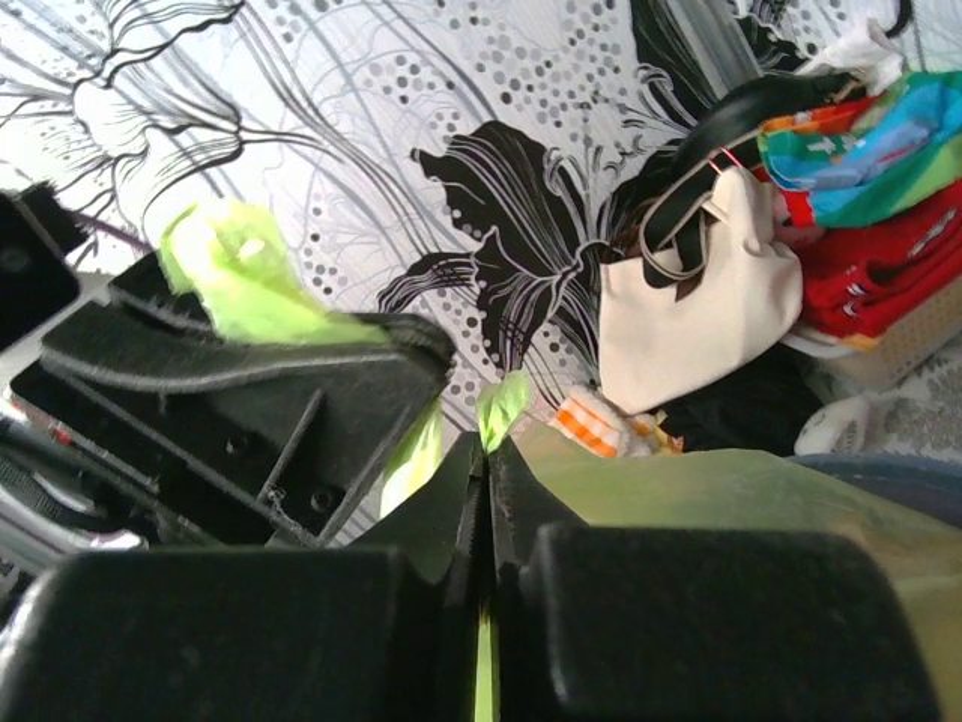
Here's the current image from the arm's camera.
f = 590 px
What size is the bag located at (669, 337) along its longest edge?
The maximum extent of the bag located at (669, 337) is roughly 29.0 centimetres.
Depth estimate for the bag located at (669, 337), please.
The range from the camera to the bag located at (669, 337) is 71.5 centimetres.
